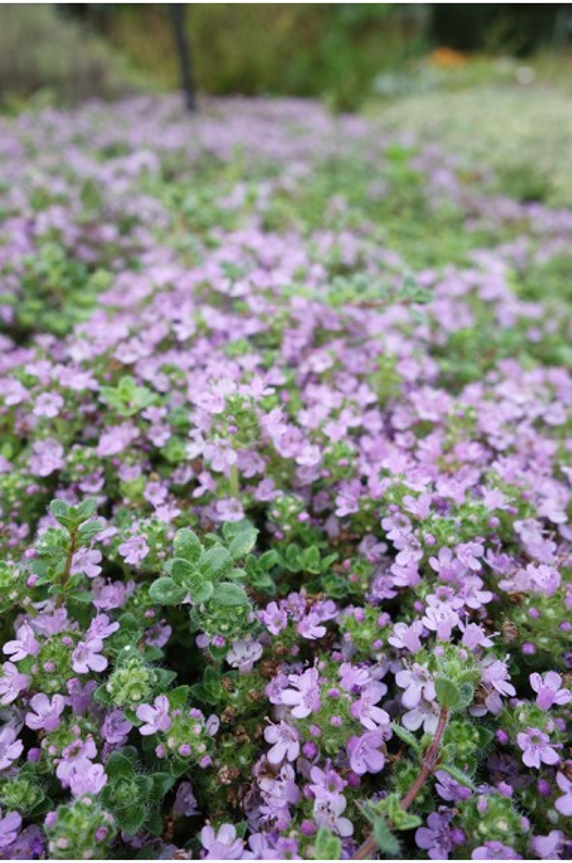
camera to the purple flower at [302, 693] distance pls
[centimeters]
about 14.8 cm

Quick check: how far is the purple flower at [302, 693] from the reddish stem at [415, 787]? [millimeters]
about 21 mm

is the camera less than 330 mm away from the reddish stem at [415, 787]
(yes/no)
yes

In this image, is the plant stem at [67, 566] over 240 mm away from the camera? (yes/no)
no

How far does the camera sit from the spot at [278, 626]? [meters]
about 0.160 m

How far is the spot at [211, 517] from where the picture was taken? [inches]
about 7.0 in

